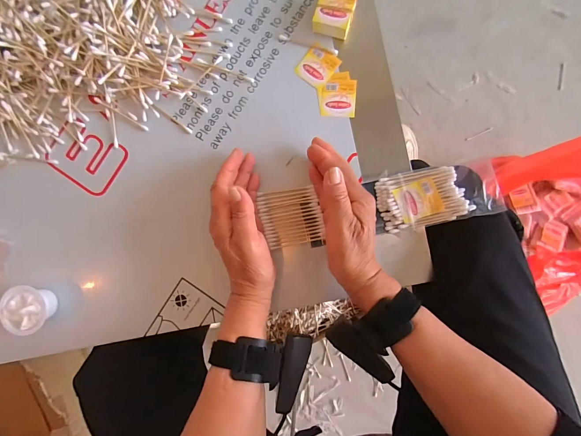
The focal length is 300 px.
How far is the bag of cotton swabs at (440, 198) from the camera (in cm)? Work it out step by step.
Edge pixels: (376, 206), (496, 183)
Real span ≈ 13.4 cm
Span in pixels = √((496 - 376)² + (206 - 183)²) = 122 px
Depth = focal length × real span / span in pixels = 300 × 13.4 / 122 = 33.0 cm
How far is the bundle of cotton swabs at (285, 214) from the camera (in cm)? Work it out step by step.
Edge pixels: (258, 217), (322, 217)
Real span ≈ 7.4 cm
Span in pixels = 322 - 258 = 64 px
Depth = focal length × real span / span in pixels = 300 × 7.4 / 64 = 34.7 cm
